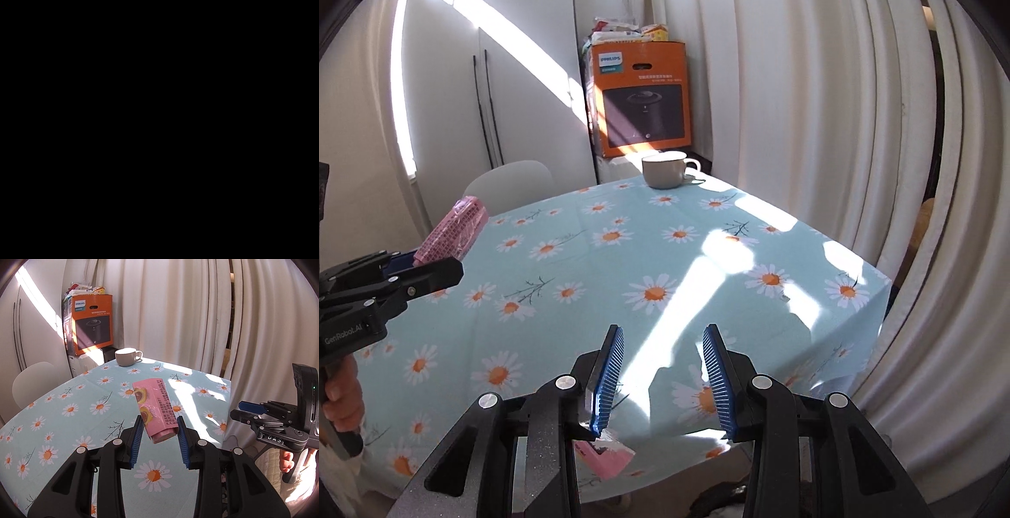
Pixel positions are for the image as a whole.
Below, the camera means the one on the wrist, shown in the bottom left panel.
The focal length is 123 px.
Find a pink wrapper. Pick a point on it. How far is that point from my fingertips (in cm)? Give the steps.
Where the fingertips would meet: pixel (158, 420), depth ≈ 13.1 cm
Pink wrapper: pixel (156, 406), depth ≈ 10.7 cm
Forward = object depth - fingertip depth = 10.7 - 13.1 = -2.4 cm
Right of the fingertips ≈ -0.3 cm
Down from the fingertips ≈ -2.0 cm
Straight-line distance = sqrt(forward^2 + right^2 + down^2) = sqrt((-2.4)^2 + (-0.3)^2 + (-2.0)^2) = 3.1 cm
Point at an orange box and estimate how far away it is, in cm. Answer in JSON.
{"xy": [90, 323], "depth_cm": 83.5}
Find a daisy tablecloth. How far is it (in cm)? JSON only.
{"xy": [69, 417], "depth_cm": 26.2}
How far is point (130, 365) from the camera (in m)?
0.563
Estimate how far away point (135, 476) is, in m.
0.166
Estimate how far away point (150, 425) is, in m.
0.100
